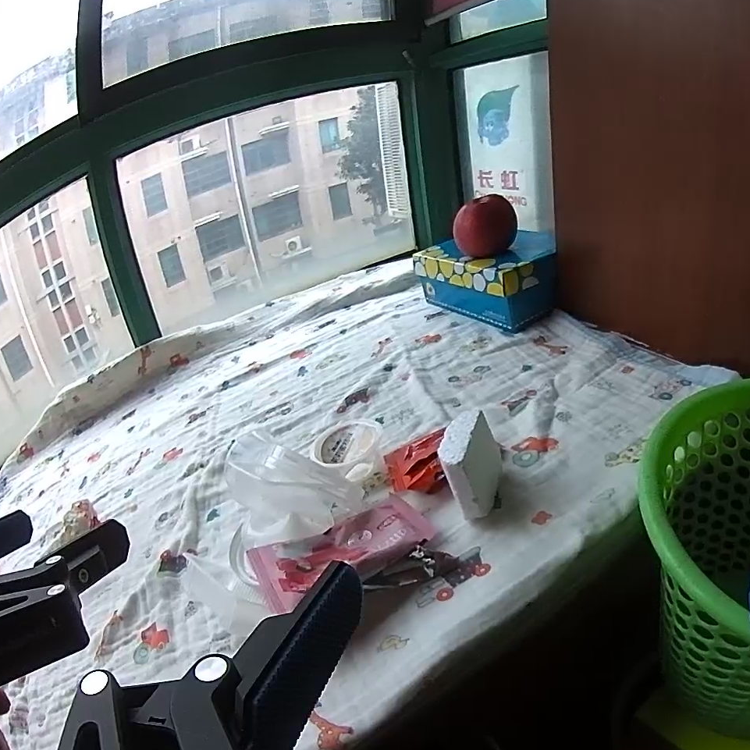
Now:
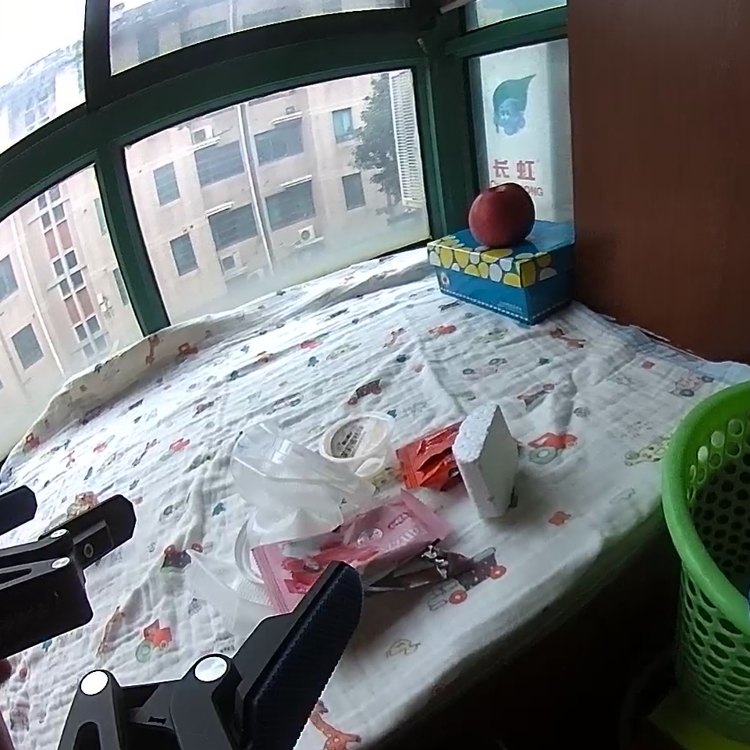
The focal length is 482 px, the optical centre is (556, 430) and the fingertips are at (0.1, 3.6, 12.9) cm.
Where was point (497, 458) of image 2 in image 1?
[481, 461]
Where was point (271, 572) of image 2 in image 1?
[266, 573]
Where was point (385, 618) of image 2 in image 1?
[375, 615]
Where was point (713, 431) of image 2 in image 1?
[690, 432]
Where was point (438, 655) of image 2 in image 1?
[426, 650]
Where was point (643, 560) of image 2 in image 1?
[626, 558]
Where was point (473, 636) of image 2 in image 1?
[459, 631]
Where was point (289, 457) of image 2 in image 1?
[282, 462]
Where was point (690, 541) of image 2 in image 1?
[666, 538]
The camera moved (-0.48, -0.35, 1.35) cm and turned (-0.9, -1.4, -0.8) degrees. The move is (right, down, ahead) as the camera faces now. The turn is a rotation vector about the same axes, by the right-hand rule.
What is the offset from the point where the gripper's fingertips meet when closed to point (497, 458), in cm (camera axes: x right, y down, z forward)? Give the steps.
Same point in image 1: (481, 461)
Lens distortion: small
Corrected for the turn = (481, 461) rotated by (0.9, 1.4, 0.8) degrees = (493, 452)
Parallax in y = 452 - 458 = -6 px, too small to triangulate
Depth ≈ 32.7 cm
Right of the camera = (x - centre x) · depth / focal length = (497 - 556) · 32.7 / 482 = -4.0 cm
Down from the camera = (y - centre y) · depth / focal length = (458 - 430) · 32.7 / 482 = 1.9 cm
From the fingertips = (right, down, depth) - fingertips = (-4.0, 1.9, 32.7) - (0.1, 3.6, 12.9) = (-4.1, -1.7, 19.8) cm
Would closing now pinch that exact spot? no
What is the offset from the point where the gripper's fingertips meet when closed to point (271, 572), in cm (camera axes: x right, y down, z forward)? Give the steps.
Same point in image 1: (266, 573)
Lens distortion: noticeable, but triangulation still works here
Corrected for the turn = (266, 573) rotated by (0.9, 1.4, 0.8) degrees = (281, 559)
Parallax in y = 559 - 572 = -13 px
Pixels from centre = 559 - 430 = 129 px
Depth = (focal length · move down - pixels from centre · move ahead) / parallax = (482 · (-0.35) - 129 · 1.35) / (-13) = (-168.7 - 174.15) / (-13) = -342.85 / (-13) = 26.4 cm
Right of the camera ≈ -18.5 cm
Down from the camera ≈ 9.2 cm
From the fingertips = (right, down, depth) - fingertips = (-18.5, 9.2, 26.4) - (0.1, 3.6, 12.9) = (-18.6, 5.6, 13.5) cm
Would closing now pinch that exact spot? no
